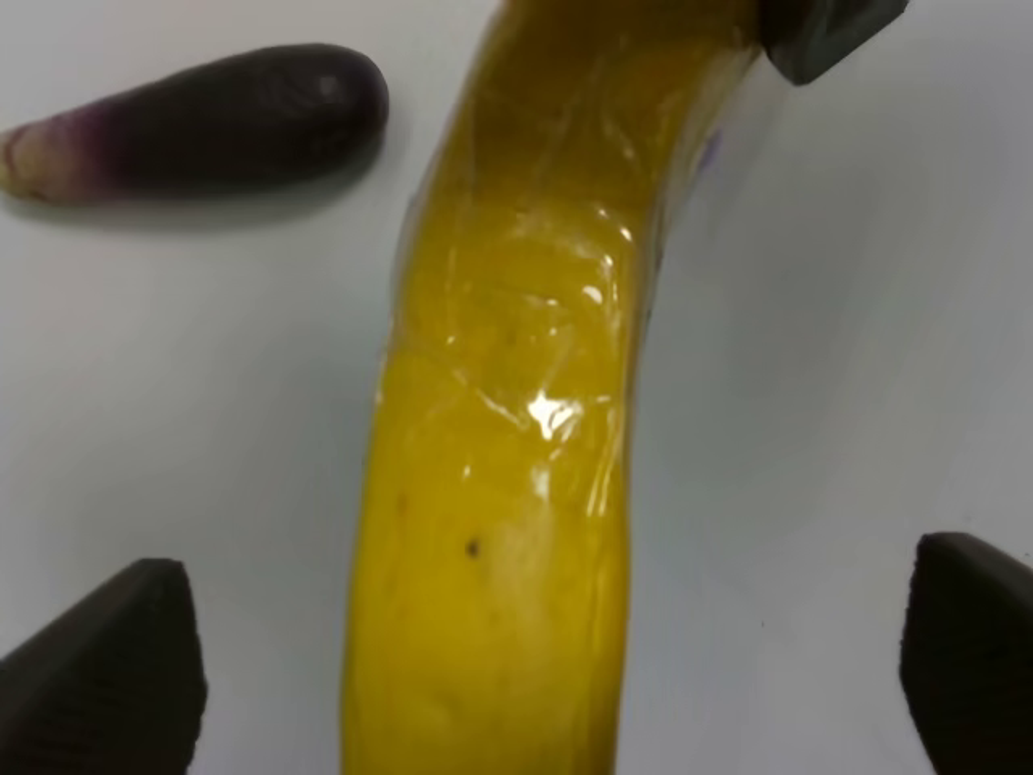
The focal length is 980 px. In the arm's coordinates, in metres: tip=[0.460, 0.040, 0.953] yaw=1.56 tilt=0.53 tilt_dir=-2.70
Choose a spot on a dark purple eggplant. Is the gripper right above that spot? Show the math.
Dark purple eggplant: at (212, 121)
Where the gripper would land: (694, 506)
Gap right in the picture ≈ -0.138 m
Gap up in the picture ≈ 0.127 m
Picture right, in the arm's axes = (cos(yaw), sin(yaw)) = (cos(1.56), sin(1.56)) = (0.011, 1.000)
Picture up, in the arm's axes = (-sin(yaw), cos(yaw)) = (-1.000, 0.011)
Move = gap right × picture right + gap up × picture up = -0.138 × (0.011, 1.000) + 0.127 × (-1.000, 0.011) = (-0.129, -0.137) m
New position = tip + move = (0.460, 0.040) + (-0.129, -0.137) = (0.331, -0.097) m
Length of the move = √((-0.129)² + (-0.137)²) = 0.188 m
Lined up (within 0.02 m)? 0.188 ≥ 0.02, so no
